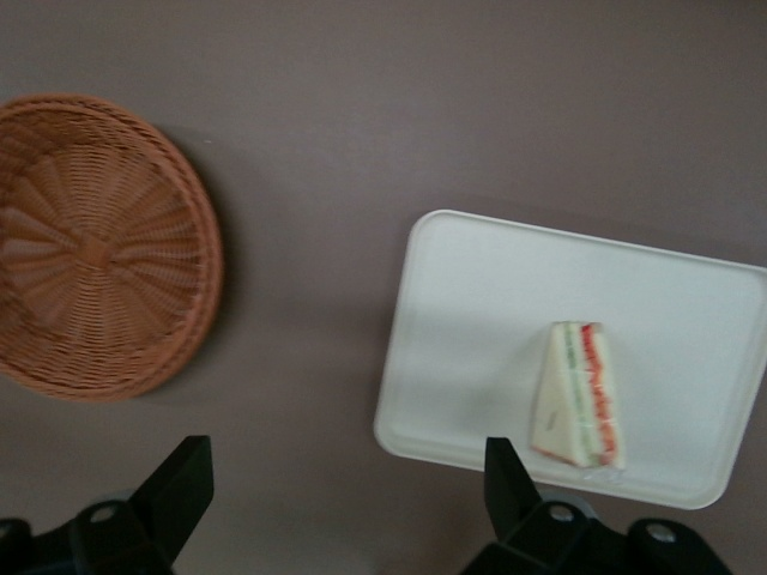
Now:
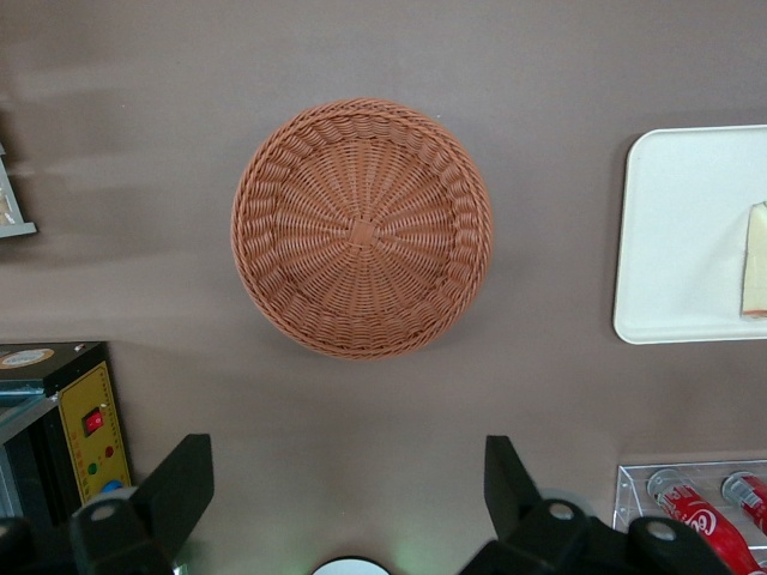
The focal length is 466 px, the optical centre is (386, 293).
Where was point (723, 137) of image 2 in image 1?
[525, 236]
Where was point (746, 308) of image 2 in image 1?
[534, 442]
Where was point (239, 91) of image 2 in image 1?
out of view
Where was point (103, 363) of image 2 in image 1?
out of view
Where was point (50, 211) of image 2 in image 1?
out of view
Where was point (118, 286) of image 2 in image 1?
out of view
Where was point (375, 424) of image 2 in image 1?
[89, 478]
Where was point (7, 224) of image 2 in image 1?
out of view
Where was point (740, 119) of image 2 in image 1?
[546, 220]
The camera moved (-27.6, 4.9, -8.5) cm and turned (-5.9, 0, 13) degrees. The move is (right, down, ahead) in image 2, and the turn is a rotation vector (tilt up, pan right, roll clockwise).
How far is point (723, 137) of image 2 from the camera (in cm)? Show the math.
Same point in image 1: (525, 236)
Lens distortion: small
Corrected for the turn = (525, 236) rotated by (5.9, 0, -13) degrees = (506, 156)
Disparity in x = 506 − 723 = -217 px
Pixels from centre = 506 − 386 = 120 px
Depth = (focal length × move right − pixels from centre × move ahead) / disparity = (466 × (-27.6) − 120 × (-8.5)) / (-217) = (-12861.6 − (-1020)) / (-217) = -11841.6 / (-217) = 54.6 cm
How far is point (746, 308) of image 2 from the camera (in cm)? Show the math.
Same point in image 1: (534, 442)
Lens distortion: small
Corrected for the turn = (534, 442) rotated by (5.9, 0, -13) degrees = (554, 355)
Disparity in x = 554 − 746 = -192 px
Pixels from centre = 554 − 386 = 168 px
Depth = (focal length × move right − pixels from centre × move ahead) / disparity = (466 × (-27.6) − 168 × (-8.5)) / (-192) = (-12861.6 − (-1428)) / (-192) = -11433.6 / (-192) = 59.6 cm
